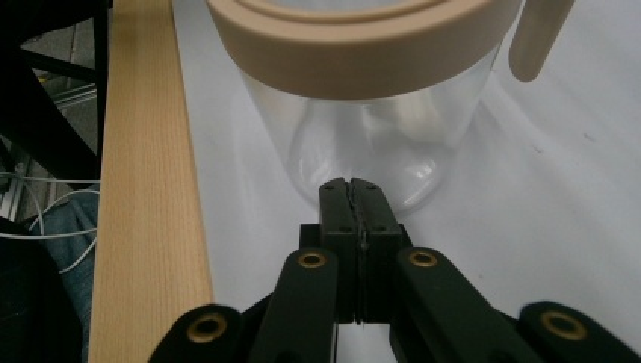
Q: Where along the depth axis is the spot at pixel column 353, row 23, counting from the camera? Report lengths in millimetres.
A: 63 mm
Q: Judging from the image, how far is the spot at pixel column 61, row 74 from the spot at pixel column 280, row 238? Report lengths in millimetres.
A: 1349 mm
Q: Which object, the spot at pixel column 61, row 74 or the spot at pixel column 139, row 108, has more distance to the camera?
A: the spot at pixel column 61, row 74
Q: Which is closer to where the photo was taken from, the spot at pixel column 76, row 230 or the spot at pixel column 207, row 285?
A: the spot at pixel column 207, row 285
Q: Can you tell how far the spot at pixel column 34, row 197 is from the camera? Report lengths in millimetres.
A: 1016 mm
